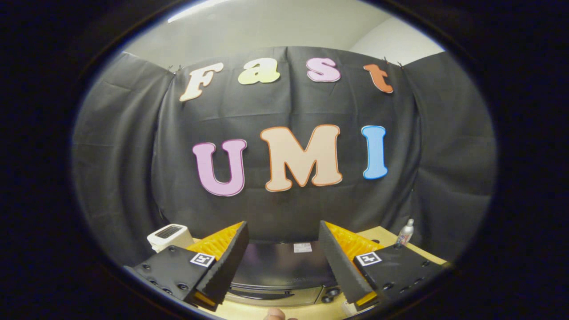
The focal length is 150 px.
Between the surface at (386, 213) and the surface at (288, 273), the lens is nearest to the surface at (288, 273).
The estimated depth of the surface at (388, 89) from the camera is 62.9 centimeters.
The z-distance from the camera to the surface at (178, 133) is 59.2 centimeters.
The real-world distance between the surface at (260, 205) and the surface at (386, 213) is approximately 70.0 centimeters.
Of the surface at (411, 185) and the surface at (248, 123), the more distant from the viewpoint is the surface at (411, 185).
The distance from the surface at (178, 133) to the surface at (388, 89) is 126.1 centimeters.
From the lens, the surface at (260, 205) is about 60.9 centimeters away.
